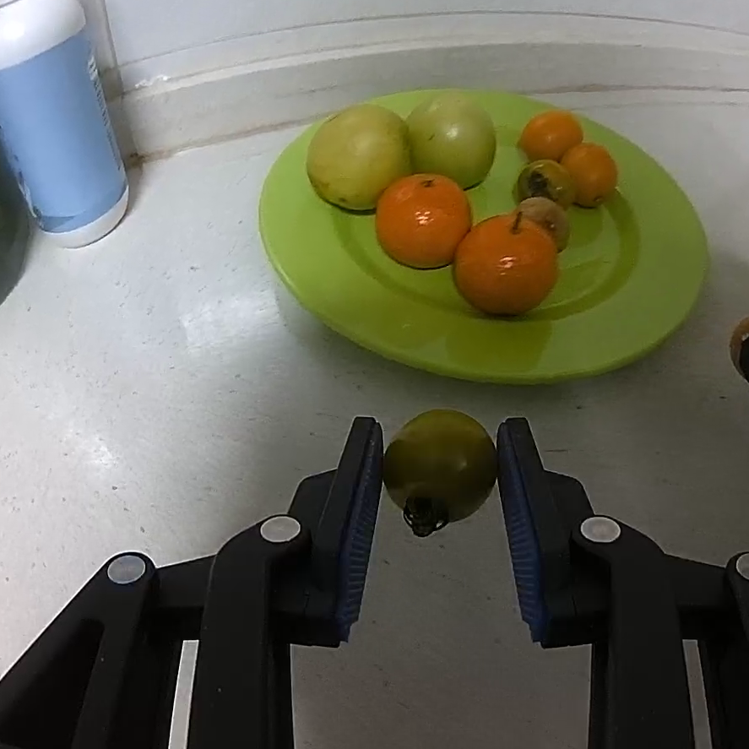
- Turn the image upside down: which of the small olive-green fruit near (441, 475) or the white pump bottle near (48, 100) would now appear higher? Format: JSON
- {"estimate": "the small olive-green fruit"}
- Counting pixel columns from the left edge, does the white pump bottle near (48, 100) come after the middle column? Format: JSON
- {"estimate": "no"}
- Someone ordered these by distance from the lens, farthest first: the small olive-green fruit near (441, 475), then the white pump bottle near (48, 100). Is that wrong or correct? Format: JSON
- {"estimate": "wrong"}
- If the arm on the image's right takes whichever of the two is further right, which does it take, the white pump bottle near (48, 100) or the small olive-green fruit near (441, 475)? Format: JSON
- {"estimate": "the small olive-green fruit"}
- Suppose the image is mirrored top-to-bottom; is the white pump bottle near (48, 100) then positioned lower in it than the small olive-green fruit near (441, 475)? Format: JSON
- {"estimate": "yes"}
